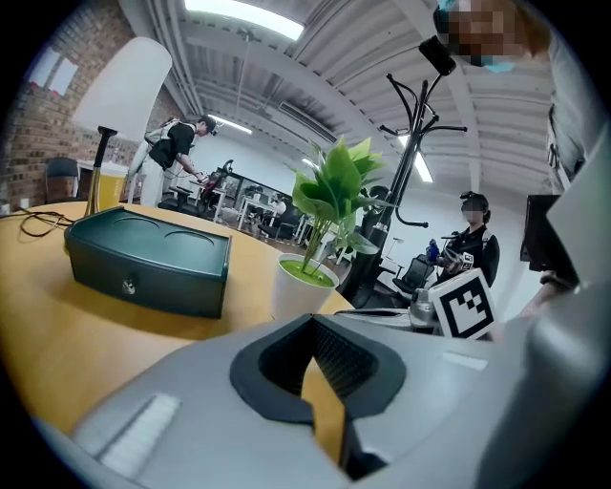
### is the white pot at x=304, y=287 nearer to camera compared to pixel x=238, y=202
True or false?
True.

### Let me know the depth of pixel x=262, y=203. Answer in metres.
The distance between the lens and pixel x=262, y=203 is 3.365 metres.

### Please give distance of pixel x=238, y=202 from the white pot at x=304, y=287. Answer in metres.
The distance of pixel x=238, y=202 from the white pot at x=304, y=287 is about 5.509 metres.

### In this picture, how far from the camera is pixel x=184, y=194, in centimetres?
From where the picture was taken, pixel x=184, y=194 is about 122.1 centimetres away.

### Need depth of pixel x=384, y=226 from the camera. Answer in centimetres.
Measured from the camera, pixel x=384, y=226 is 46.8 centimetres away.

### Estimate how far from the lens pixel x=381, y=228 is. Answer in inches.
The distance between the lens and pixel x=381, y=228 is 18.3 inches.

